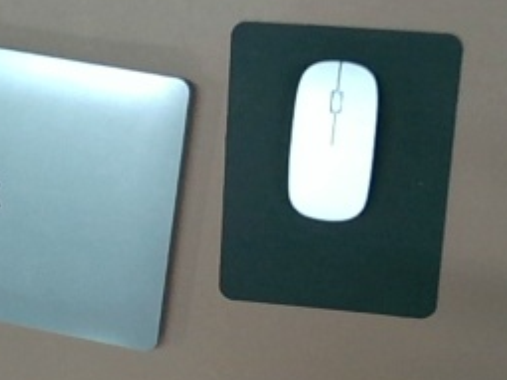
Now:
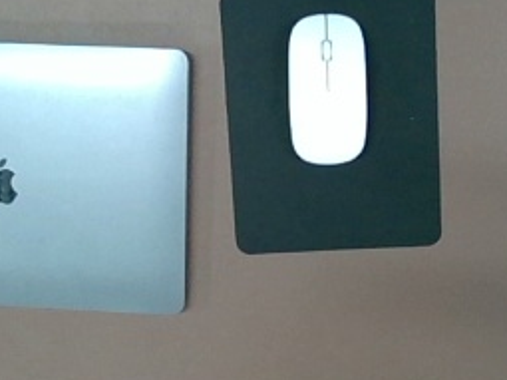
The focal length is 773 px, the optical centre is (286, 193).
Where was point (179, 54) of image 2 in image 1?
[181, 84]
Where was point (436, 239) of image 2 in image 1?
[429, 313]
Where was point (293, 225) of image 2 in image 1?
[280, 277]
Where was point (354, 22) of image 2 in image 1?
[371, 74]
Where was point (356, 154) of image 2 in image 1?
[355, 214]
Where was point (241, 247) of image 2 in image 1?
[224, 291]
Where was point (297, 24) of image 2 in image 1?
[309, 69]
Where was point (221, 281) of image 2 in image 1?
[199, 322]
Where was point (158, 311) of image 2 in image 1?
[129, 344]
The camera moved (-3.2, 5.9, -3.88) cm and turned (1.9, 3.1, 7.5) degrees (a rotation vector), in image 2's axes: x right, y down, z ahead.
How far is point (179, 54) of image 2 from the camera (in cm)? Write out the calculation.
Match in image 1: (181, 84)
Lens distortion: small
With the camera's turn undone = (181, 84) rotated by (-1.9, -3.1, -7.5) degrees = (127, 127)
Parallax in y = 127 - 54 = 73 px
Pixels from centre = 127 - 193 = -66 px
Depth = (focal length · move down - pixels from centre · move ahead) / parallax = (773 · 5.9 - (-66) · (-3.88)) / 73 = (4560.7 - 256.08) / 73 = 4304.62 / 73 = 59.0 cm
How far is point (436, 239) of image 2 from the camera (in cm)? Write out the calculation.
Match in image 1: (429, 313)
Lens distortion: small
With the camera's turn undone = (429, 313) rotated by (-1.9, -3.1, -7.5) degrees = (403, 321)
Parallax in y = 321 - 239 = 82 px
Pixels from centre = 321 - 193 = 128 px
Depth = (focal length · move down - pixels from centre · move ahead) / parallax = (773 · 5.9 - 128 · (-3.88)) / 82 = (4560.7 - (-496.64)) / 82 = 5057.34 / 82 = 61.7 cm
